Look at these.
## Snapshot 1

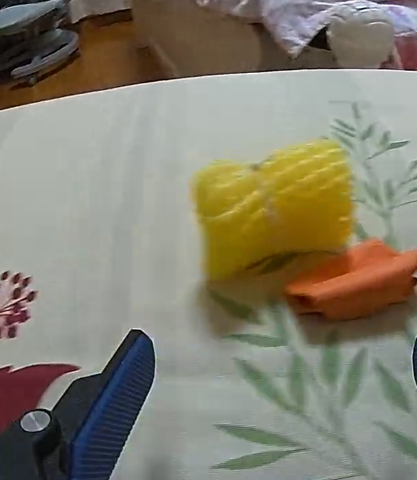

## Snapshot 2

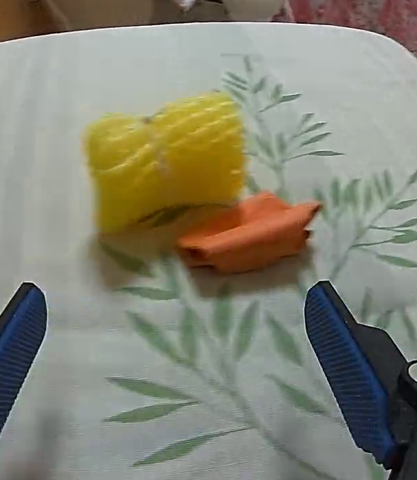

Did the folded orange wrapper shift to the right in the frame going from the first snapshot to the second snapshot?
no

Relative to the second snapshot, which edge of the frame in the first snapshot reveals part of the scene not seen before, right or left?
left

